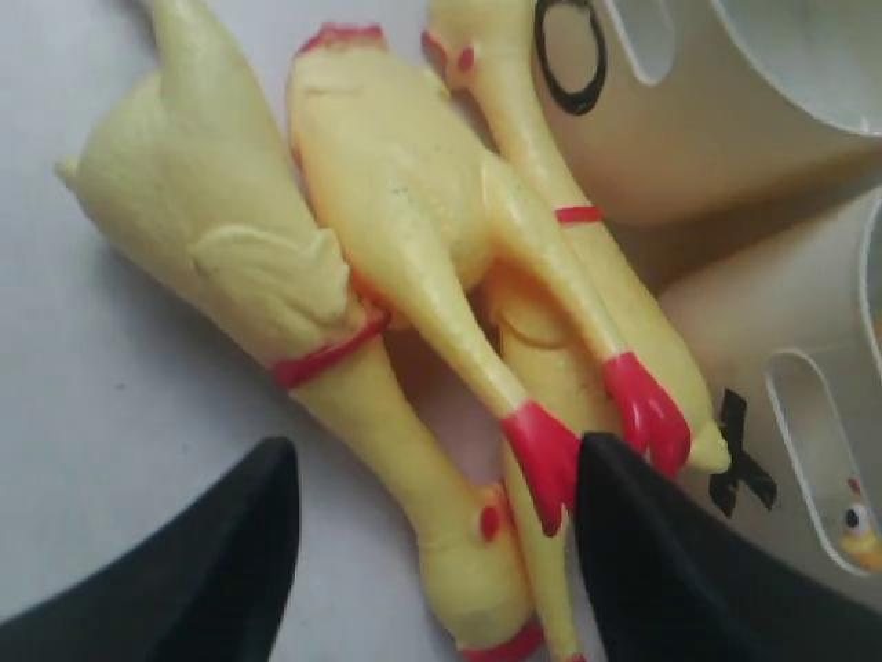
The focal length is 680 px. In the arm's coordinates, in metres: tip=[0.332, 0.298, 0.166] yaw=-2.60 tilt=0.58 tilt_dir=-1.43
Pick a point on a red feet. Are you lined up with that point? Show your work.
Red feet: pixel (653, 424)
Spot straight below the gripper: (324, 444)
Offset right in the picture: about 0.096 m
Offset up in the picture: about 0.011 m
Picture right, in the arm's axes = (cos(yaw), sin(yaw)) = (cos(-2.60), sin(-2.60)) = (-0.857, -0.516)
Picture up, in the arm's axes = (-sin(yaw), cos(yaw)) = (0.516, -0.857)
Move = offset right * picture right + offset up * picture up = 0.096 * (-0.857, -0.516) + 0.011 * (0.516, -0.857) = (-0.077, -0.059) m
New position = tip + move = (0.332, 0.298) + (-0.077, -0.059) = (0.255, 0.239) m
Distance to move = sqrt((-0.077)^2 + (-0.059)^2) = 0.097 m
Lined up (within 0.02 m)? 0.097 >= 0.02, so no
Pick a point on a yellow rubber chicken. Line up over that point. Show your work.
Yellow rubber chicken: pixel (182, 178)
Spot straight below the gripper: (324, 444)
Offset right in the picture: about -0.057 m
Offset up in the picture: about 0.087 m
Picture right, in the arm's axes = (cos(yaw), sin(yaw)) = (cos(-2.60), sin(-2.60)) = (-0.857, -0.516)
Picture up, in the arm's axes = (-sin(yaw), cos(yaw)) = (0.516, -0.857)
Move = offset right * picture right + offset up * picture up = -0.057 * (-0.857, -0.516) + 0.087 * (0.516, -0.857) = (0.094, -0.045) m
New position = tip + move = (0.332, 0.298) + (0.094, -0.045) = (0.426, 0.253) m
Distance to move = sqrt(0.094^2 + (-0.045)^2) = 0.104 m
Lined up before moving (within 0.02 m)? 0.104 >= 0.02, so no
